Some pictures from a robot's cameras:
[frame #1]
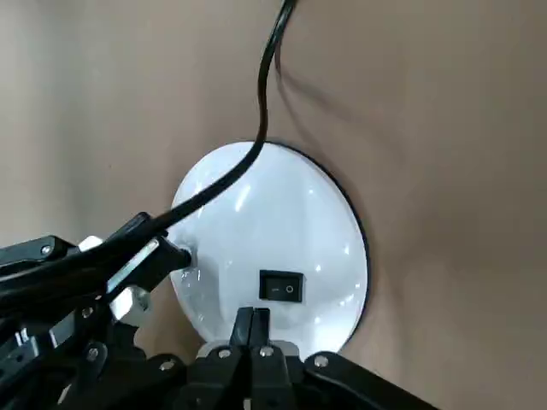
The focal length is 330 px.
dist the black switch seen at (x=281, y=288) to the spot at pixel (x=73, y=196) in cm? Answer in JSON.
{"result_cm": 24.1}
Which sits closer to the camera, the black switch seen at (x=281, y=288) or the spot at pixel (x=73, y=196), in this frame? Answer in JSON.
{"result": "black switch seen at (x=281, y=288)"}
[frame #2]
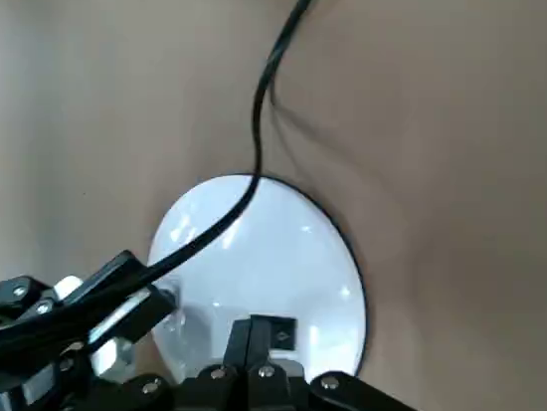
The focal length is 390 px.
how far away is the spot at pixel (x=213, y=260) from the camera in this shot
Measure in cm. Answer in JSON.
{"result_cm": 21.3}
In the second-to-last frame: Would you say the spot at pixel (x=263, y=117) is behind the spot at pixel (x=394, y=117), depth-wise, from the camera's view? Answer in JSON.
{"result": true}
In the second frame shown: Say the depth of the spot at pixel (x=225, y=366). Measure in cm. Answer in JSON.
{"result_cm": 11.4}
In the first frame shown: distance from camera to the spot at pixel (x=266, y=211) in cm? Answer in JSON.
{"result_cm": 18.3}
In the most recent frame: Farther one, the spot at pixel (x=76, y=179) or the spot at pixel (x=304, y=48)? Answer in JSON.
{"result": "spot at pixel (x=76, y=179)"}
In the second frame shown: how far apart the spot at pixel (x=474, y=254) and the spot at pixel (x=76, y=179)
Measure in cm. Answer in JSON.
{"result_cm": 27.7}
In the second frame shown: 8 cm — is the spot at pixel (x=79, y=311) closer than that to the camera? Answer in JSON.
{"result": false}
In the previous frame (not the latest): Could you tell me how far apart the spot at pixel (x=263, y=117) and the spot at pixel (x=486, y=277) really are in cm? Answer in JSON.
{"result_cm": 13.6}
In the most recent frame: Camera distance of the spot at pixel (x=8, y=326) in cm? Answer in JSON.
{"result_cm": 13.6}
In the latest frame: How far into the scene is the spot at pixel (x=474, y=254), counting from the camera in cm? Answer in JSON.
{"result_cm": 15.6}
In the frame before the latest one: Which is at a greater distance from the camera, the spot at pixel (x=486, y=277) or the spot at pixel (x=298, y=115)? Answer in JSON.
{"result": "spot at pixel (x=298, y=115)"}
